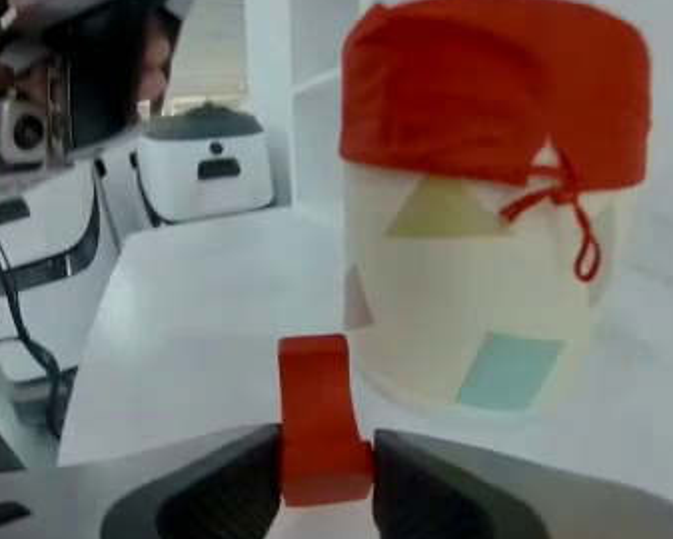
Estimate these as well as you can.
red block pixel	322,422
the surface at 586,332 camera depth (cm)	12.2
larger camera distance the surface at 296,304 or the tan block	Tan block not visible.
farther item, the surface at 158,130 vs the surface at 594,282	surface at 158,130
